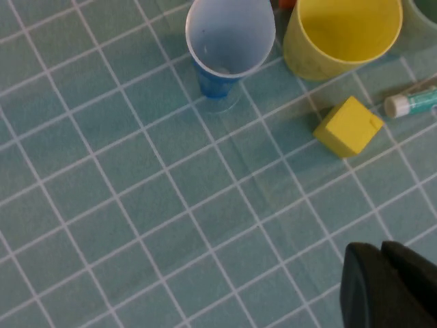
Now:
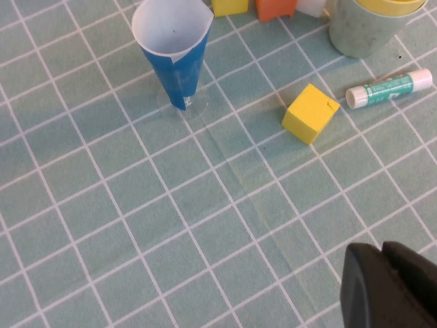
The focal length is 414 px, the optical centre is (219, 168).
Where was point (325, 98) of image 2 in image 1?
[367, 114]
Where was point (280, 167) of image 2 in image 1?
[310, 183]
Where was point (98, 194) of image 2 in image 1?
[111, 212]
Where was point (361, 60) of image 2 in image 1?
[401, 58]
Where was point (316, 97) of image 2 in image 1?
[358, 112]
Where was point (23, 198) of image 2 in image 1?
[26, 217]
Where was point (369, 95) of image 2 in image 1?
[411, 105]
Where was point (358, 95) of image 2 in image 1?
[400, 105]
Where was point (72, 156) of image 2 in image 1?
[78, 167]
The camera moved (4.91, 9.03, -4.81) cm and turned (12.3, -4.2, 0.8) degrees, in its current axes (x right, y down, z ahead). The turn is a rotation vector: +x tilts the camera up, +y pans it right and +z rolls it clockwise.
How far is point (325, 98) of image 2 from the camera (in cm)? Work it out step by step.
Same point in image 1: (367, 114)
Lens distortion: small
Without the rotation = (367, 114) rotated by (-12.3, 4.2, -0.8) degrees = (401, 201)
Disparity in y = 201 − 98 = 103 px
Pixels from centre = 201 − 168 = 33 px
Depth = (focal length × move down − pixels from centre × move ahead) / disparity = (414 × 9.03 − 33 × (-4.81)) / 103 = (3738.42 − (-158.73)) / 103 = 3897.15 / 103 = 37.8 cm
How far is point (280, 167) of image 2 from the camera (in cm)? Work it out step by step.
Same point in image 1: (310, 183)
Lens distortion: small
Without the rotation = (310, 183) rotated by (-12.3, 4.2, -0.8) degrees = (347, 274)
Disparity in y = 274 − 167 = 107 px
Pixels from centre = 274 − 168 = 106 px
Depth = (focal length × move down − pixels from centre × move ahead) / disparity = (414 × 9.03 − 106 × (-4.81)) / 107 = (3738.42 − (-509.86)) / 107 = 4248.28 / 107 = 39.7 cm
